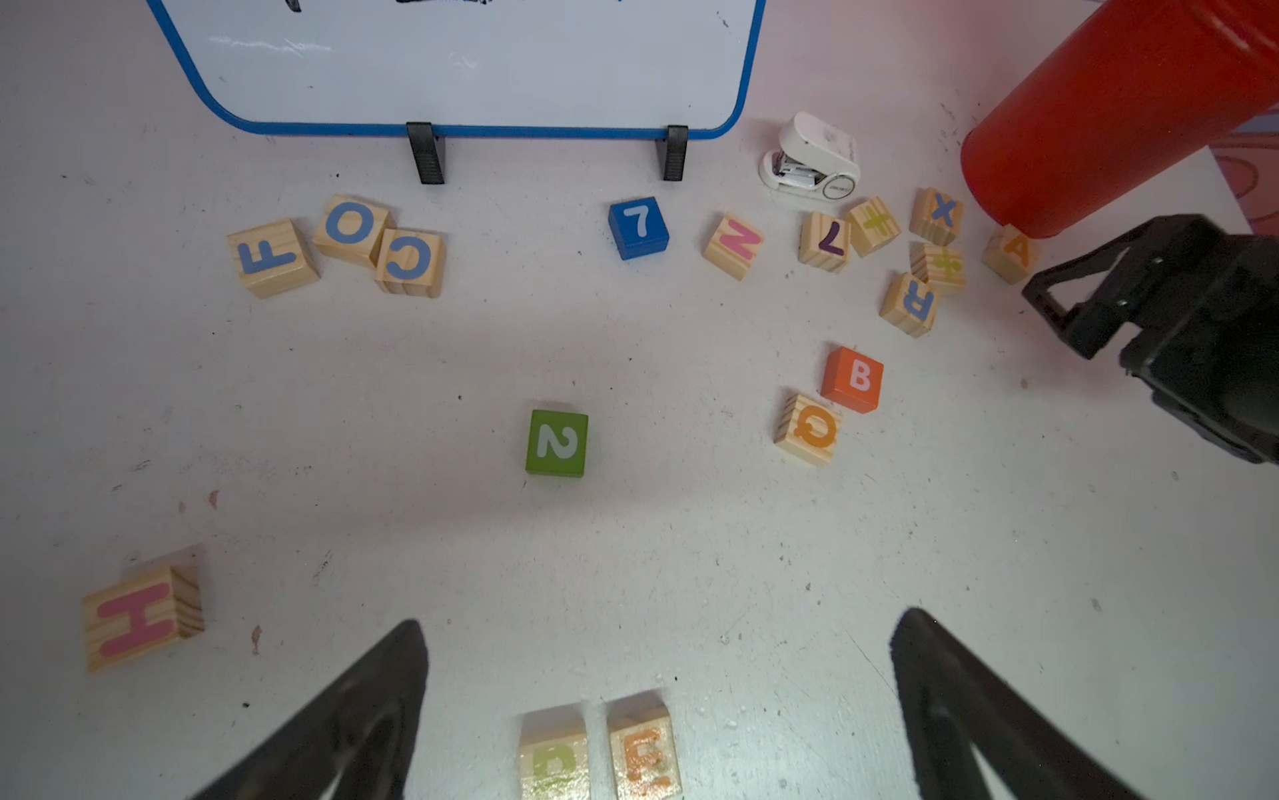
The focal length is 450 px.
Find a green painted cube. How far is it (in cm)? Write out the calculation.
Position in the image: (557, 431)
Endpoints: (528, 441), (586, 446)
Apparent size = √((586 − 528)² + (446 − 441)²) = 58 px
Actual size ≈ 2.9 cm
Distance from the camera = focal length × actual size ÷ apparent size = 450 × 2.9 ÷ 58 = 22.5 cm
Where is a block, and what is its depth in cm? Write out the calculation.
Position in the image: (140, 615)
Endpoints: (127, 582), (152, 650)
Apparent size = √((152 − 127)² + (650 − 582)²) = 72 px
Actual size ≈ 2.8 cm
Distance from the camera = focal length × actual size ÷ apparent size = 450 × 2.8 ÷ 72 = 17.5 cm
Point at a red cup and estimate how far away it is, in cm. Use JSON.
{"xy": [1166, 71], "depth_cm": 25.4}
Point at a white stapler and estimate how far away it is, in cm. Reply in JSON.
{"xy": [815, 168], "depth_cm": 30.3}
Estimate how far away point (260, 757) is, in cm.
6.2
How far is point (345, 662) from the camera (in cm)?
20.1
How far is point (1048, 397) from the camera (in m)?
0.316
